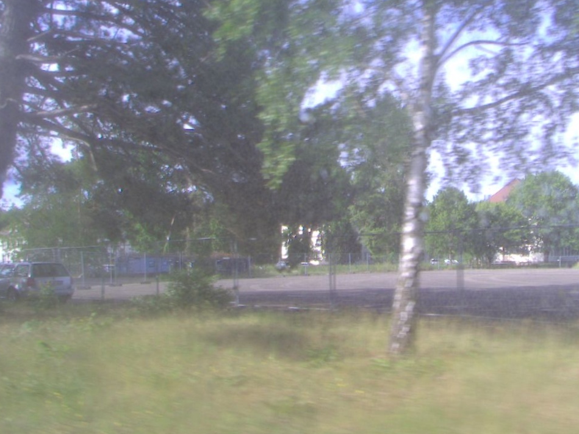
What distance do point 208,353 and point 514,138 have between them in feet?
16.7

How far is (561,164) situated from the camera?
25.3ft

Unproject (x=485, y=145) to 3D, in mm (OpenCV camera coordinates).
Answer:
(2519, -894, 7516)

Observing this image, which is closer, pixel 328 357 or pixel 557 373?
pixel 557 373

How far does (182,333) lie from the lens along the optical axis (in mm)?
9084

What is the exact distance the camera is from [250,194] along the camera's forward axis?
42.3ft

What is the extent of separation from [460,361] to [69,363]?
13.1 feet

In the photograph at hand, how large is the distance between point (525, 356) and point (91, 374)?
460 cm

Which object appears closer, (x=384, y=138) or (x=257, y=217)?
(x=384, y=138)

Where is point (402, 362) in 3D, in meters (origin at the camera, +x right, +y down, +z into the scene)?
(1.26, 1.55, 6.44)

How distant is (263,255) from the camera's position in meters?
14.1

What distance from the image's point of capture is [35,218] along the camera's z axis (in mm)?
58082

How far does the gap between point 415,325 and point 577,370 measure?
1834mm

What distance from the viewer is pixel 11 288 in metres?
20.9

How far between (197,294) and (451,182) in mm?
8643

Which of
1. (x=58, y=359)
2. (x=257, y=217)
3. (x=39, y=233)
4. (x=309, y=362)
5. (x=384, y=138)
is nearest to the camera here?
(x=58, y=359)

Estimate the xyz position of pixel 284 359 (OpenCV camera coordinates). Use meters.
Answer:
(-0.05, 1.77, 7.74)

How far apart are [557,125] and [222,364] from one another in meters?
5.49

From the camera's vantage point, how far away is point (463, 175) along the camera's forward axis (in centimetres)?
859

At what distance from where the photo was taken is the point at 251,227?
47.2ft

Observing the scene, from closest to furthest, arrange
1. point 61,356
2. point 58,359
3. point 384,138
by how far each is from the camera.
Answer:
point 58,359, point 61,356, point 384,138

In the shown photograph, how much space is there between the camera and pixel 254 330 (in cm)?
962

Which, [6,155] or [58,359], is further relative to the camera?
[6,155]
